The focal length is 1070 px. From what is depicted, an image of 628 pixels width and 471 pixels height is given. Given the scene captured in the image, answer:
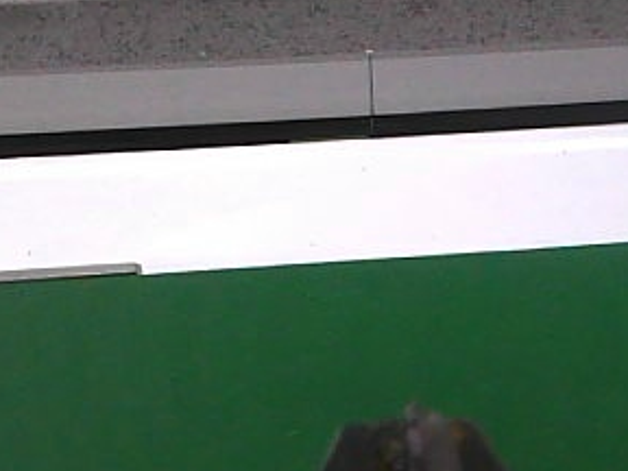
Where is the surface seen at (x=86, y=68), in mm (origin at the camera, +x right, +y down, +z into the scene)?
(-115, -85, 557)

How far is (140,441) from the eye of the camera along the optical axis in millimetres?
365

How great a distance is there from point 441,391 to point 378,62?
0.791ft

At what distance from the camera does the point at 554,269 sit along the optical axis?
408mm

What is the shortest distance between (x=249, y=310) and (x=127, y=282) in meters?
0.051

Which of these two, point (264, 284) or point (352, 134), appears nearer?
point (264, 284)

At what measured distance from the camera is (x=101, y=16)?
0.533 metres

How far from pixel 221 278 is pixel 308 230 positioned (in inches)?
4.87

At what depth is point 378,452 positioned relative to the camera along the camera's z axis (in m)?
0.104

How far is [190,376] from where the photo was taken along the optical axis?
1.262ft

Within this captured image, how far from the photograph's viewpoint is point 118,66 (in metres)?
0.556

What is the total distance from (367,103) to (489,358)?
0.238m

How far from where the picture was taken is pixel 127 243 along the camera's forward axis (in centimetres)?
53.9

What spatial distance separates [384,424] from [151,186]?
0.456 m

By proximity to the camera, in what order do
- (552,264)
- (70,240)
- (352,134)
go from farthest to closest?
(352,134) > (70,240) > (552,264)

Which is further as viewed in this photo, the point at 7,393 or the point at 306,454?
the point at 7,393

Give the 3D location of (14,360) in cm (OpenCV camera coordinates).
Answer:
(-10.8, 4.5, 39.6)

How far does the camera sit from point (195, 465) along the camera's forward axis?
1.168 ft

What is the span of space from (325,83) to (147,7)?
0.101 m

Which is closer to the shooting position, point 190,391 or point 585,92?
point 190,391

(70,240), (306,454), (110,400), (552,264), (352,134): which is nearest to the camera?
(306,454)

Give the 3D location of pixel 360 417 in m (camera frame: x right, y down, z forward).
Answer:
(0.016, 0.062, 0.365)

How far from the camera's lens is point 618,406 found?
1.170 ft
